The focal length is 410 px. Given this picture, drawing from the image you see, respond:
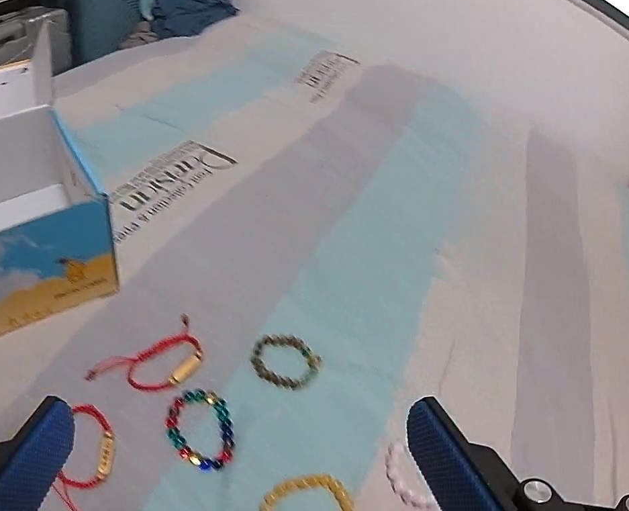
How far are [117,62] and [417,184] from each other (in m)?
0.719

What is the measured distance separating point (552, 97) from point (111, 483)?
1.228m

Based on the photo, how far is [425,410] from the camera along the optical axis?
10.4 cm

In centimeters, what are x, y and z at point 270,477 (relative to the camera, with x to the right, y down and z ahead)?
(-3.0, 17.4, 29.1)

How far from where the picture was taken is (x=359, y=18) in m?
1.027

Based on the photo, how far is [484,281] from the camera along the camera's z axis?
54.9 cm

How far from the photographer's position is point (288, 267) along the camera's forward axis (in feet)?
1.533

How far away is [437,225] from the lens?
614 mm

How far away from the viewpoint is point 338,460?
0.314 meters

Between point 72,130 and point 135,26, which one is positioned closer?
point 72,130

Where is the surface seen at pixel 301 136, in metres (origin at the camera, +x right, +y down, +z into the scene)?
(-0.019, -0.209, 0.710)

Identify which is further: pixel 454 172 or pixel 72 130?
pixel 454 172

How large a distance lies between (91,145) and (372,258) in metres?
0.451

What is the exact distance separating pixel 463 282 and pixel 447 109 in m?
0.565

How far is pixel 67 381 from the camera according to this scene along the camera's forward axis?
29.4cm

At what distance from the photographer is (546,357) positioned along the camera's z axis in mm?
473

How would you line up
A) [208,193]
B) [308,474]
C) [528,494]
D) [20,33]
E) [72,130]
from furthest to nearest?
[20,33] → [72,130] → [208,193] → [308,474] → [528,494]

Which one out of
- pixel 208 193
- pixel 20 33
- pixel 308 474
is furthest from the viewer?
pixel 20 33

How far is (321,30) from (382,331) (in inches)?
38.68

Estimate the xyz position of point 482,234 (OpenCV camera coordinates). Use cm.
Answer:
(27.4, -3.7, 63.3)

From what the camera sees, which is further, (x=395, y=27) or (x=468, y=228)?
(x=395, y=27)

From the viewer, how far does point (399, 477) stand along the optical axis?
31.0cm

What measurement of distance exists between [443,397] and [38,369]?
38.8 centimetres
